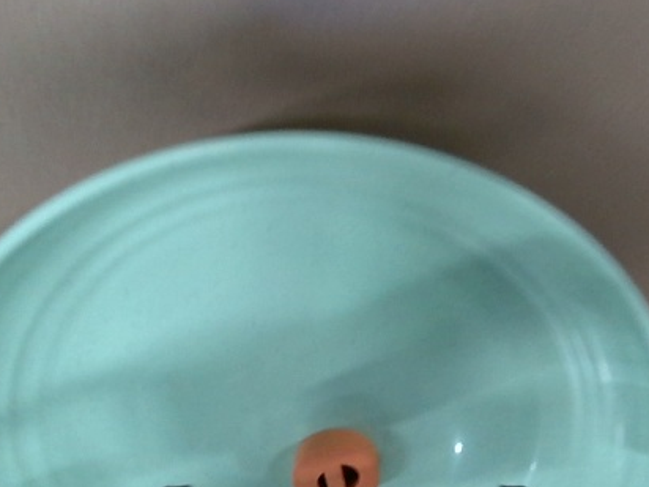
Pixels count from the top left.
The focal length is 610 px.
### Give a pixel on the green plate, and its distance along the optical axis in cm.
[268, 252], 15 cm

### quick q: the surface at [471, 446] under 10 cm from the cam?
Nope

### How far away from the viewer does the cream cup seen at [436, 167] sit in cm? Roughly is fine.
No cream cup visible

